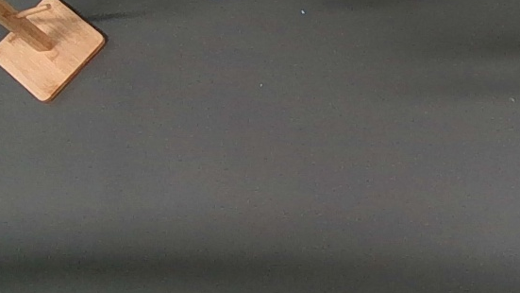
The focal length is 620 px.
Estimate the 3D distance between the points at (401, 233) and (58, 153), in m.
0.61
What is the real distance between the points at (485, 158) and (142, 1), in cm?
69.5
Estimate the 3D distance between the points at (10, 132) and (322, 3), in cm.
60.3
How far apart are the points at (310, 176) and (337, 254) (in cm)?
13.6
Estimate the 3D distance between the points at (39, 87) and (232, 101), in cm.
35.0
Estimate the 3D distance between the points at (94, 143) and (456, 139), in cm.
62.8
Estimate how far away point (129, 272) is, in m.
1.00
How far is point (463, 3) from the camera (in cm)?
114.5
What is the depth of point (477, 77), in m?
1.09
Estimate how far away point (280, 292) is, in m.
0.98
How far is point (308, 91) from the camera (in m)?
1.10
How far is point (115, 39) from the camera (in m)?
1.15
